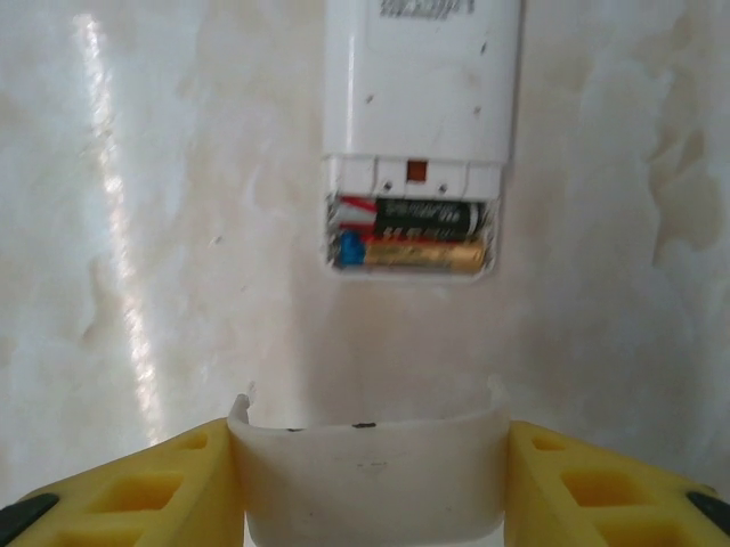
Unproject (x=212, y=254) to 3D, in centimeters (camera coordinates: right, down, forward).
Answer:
(-4.7, -0.7, 13.8)

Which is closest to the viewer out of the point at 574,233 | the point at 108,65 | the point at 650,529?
the point at 650,529

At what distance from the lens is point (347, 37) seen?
0.116 meters

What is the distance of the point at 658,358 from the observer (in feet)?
0.516

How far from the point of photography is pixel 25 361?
0.137 meters

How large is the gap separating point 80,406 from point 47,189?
0.221 ft

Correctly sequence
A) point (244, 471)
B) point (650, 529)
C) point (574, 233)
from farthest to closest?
point (574, 233) → point (244, 471) → point (650, 529)

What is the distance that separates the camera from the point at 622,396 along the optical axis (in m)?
0.158

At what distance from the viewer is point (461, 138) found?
122 millimetres

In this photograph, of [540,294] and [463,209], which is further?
[540,294]

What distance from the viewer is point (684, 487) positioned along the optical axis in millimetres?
65

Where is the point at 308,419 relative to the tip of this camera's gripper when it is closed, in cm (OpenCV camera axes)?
(-1.9, 1.2, 5.5)

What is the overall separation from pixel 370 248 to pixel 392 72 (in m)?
0.048

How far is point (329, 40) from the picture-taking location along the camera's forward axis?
0.119 meters

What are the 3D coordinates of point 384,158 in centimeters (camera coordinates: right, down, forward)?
(0.5, -3.3, 12.3)

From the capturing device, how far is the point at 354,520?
0.273 feet

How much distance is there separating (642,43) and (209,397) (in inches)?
7.02

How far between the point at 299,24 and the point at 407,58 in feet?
0.121

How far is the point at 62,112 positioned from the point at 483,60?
0.392ft

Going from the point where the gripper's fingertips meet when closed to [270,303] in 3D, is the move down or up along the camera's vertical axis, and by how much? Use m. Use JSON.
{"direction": "up", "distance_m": 0.027}

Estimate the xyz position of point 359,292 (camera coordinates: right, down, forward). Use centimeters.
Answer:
(-0.2, 0.4, 14.3)

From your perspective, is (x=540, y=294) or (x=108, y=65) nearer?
(x=108, y=65)

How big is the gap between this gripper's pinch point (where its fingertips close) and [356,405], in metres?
0.056

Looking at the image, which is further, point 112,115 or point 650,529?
point 112,115

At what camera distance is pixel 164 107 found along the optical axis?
130mm

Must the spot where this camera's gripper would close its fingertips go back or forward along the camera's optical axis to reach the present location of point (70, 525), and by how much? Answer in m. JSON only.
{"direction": "back", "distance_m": 0.036}

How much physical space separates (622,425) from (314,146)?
0.144m
